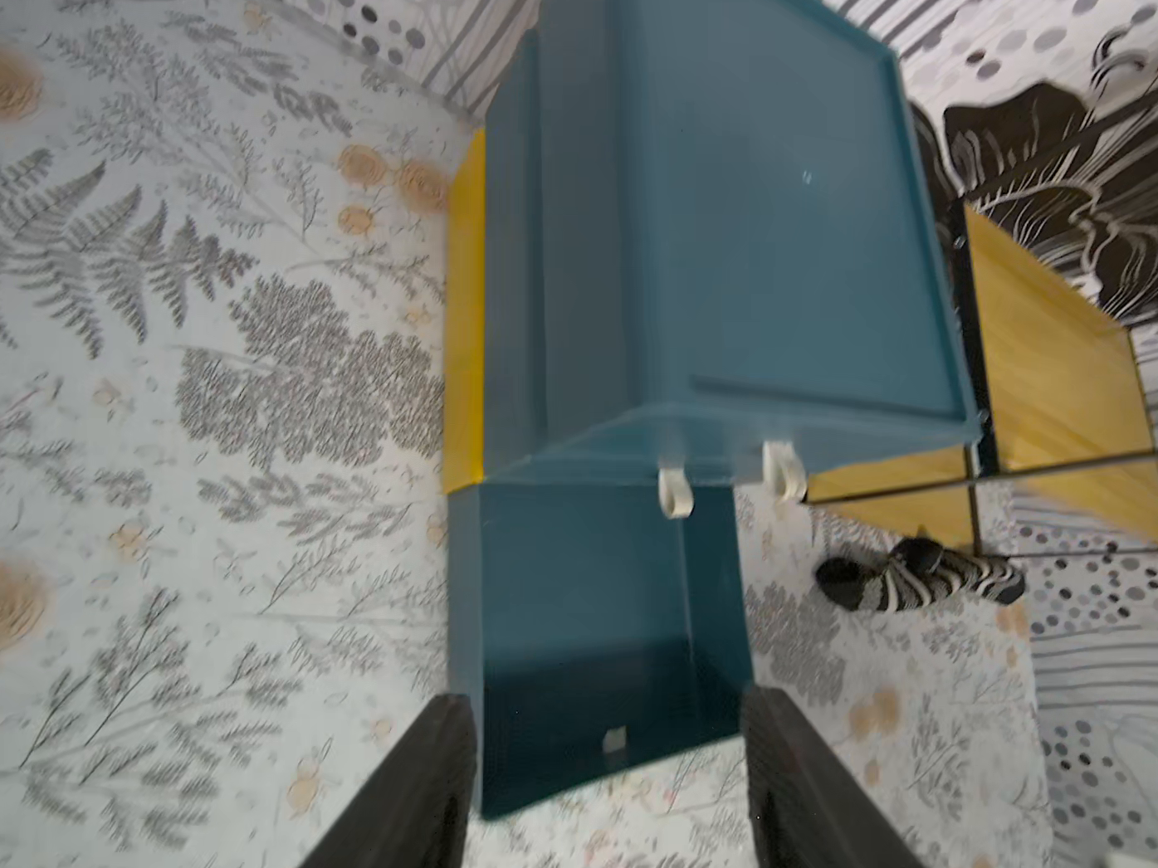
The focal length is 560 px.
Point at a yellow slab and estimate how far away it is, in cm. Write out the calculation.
Location: (465, 212)
Edge pixels: (462, 487), (465, 158)
Apparent size = sqrt((465 - 462)^2 + (487 - 158)^2) = 329 px
Physical size ≈ 20.6 cm
Depth = focal length * physical size / apparent size = 560 * 20.6 / 329 = 35.1 cm
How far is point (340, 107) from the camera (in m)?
0.373
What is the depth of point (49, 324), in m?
0.271
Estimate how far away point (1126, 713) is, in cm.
63.6
